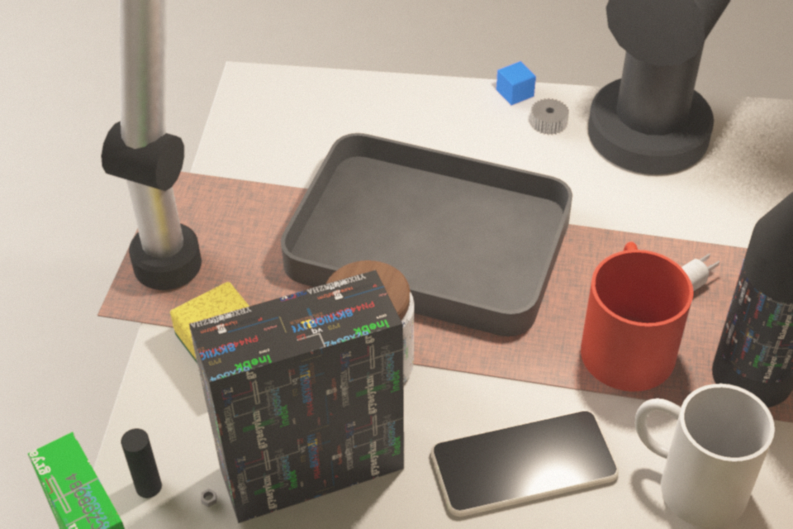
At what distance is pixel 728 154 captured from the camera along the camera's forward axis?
1.37m

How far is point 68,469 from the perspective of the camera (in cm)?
89.5

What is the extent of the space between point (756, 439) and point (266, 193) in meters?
0.58

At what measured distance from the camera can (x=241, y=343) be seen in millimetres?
935

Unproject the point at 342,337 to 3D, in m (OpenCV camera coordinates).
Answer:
(-0.041, 0.056, 0.938)

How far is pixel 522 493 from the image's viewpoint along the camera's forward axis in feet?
3.52

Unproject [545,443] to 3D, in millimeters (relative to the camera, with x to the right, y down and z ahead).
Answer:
(134, 161, 1107)

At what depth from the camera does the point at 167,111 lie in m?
2.60

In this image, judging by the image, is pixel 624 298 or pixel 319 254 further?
pixel 319 254

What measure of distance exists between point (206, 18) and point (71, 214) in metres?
0.65

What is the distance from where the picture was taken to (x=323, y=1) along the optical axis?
9.342ft

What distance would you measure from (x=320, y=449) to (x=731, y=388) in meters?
0.35

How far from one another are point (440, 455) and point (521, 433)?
77 mm

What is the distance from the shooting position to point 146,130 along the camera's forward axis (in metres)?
1.11

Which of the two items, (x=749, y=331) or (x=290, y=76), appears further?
(x=290, y=76)

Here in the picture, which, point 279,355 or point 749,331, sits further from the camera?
point 749,331

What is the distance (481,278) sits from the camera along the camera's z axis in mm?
1243
